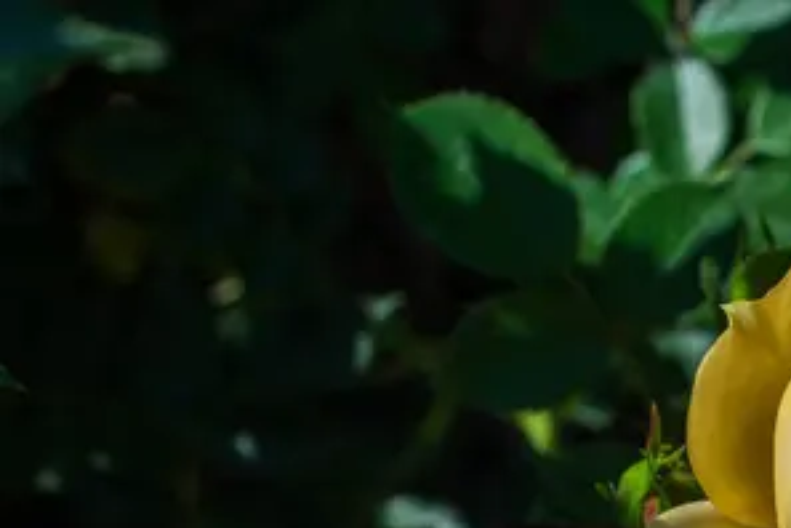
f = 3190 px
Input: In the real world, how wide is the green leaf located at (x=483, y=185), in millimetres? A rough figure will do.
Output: 25
